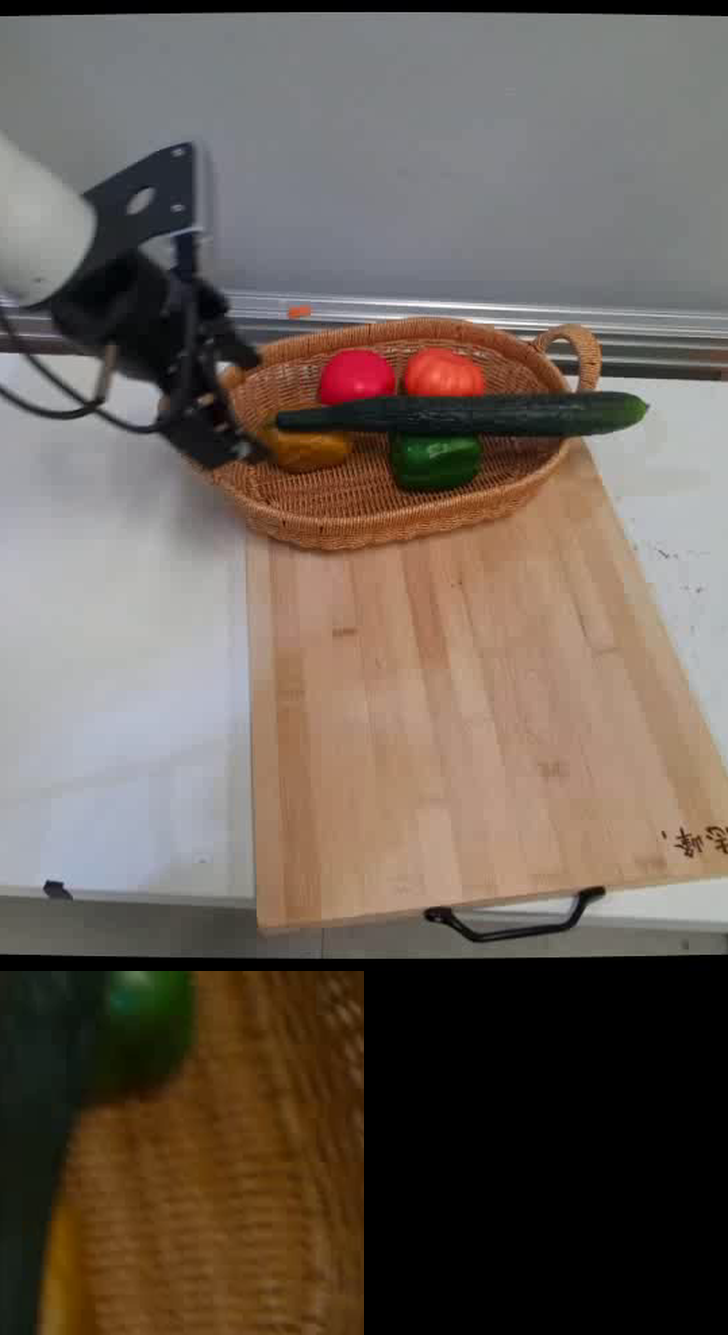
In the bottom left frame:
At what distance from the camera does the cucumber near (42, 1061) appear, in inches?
11.5 inches
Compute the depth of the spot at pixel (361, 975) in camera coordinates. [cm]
34.2 centimeters
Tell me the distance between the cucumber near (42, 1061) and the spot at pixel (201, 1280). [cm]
10.1 centimeters
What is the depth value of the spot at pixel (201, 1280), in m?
0.357 meters
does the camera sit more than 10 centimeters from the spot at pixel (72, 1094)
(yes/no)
yes
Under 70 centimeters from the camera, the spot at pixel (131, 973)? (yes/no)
yes
